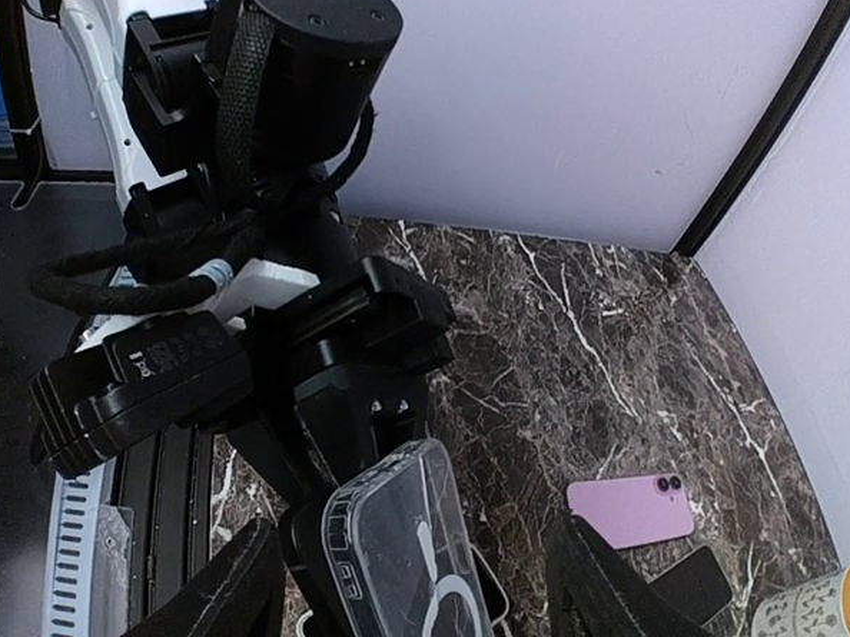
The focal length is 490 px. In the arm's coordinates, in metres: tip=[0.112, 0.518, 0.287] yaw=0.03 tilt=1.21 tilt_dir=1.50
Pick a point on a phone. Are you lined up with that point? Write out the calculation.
Phone: pixel (636, 511)
Going straight down, the gripper lands at: (386, 568)
Gap right in the picture ~ 0.285 m
Gap up in the picture ~ 0.098 m
Picture right, in the arm's axes = (cos(yaw), sin(yaw)) = (cos(0.03), sin(0.03)) = (1.000, 0.030)
Picture up, in the arm's axes = (-sin(yaw), cos(yaw)) = (-0.030, 1.000)
Move = gap right * picture right + gap up * picture up = 0.285 * (1.000, 0.030) + 0.098 * (-0.030, 1.000) = (0.282, 0.107) m
New position = tip + move = (0.112, 0.518) + (0.282, 0.107) = (0.394, 0.625) m
Distance to move = sqrt(0.282**2 + 0.107**2) = 0.302 m
Lined up (within 0.02 m)? 0.302 >= 0.02, so no
